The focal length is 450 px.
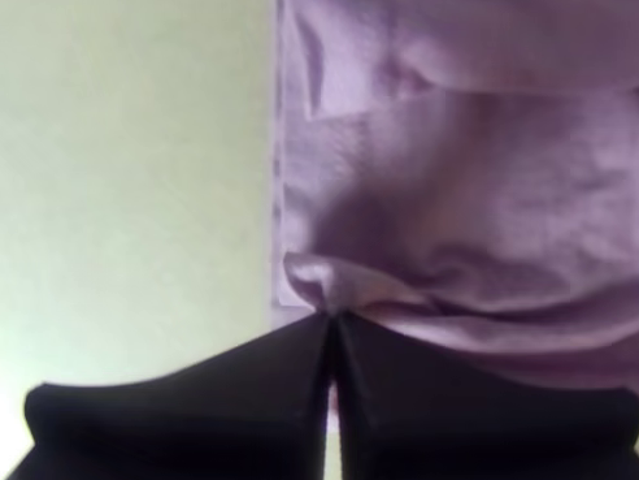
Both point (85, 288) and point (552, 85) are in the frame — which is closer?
point (552, 85)

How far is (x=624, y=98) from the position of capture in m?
0.120

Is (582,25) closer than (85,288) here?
Yes

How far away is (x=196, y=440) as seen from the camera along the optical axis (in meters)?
0.039

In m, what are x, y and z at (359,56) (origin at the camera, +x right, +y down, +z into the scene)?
(0.011, -0.053, 0.122)

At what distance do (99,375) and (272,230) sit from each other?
3.43 inches

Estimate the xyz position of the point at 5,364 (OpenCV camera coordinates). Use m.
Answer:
(-0.133, 0.055, 0.151)

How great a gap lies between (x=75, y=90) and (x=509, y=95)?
0.469ft

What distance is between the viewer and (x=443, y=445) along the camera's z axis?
0.127ft

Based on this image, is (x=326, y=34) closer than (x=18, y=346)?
Yes

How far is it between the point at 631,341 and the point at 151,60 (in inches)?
7.61

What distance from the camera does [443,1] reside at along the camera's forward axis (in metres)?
0.119

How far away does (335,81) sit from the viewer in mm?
124

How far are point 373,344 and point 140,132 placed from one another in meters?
0.100

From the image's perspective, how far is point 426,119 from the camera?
0.125m

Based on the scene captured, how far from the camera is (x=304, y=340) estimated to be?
0.278 ft

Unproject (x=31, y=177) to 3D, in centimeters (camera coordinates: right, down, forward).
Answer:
(-10.5, -2.1, 13.8)

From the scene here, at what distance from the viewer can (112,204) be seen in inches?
5.39

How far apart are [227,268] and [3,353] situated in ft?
0.371

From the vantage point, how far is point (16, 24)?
0.425 feet

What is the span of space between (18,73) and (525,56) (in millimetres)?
177
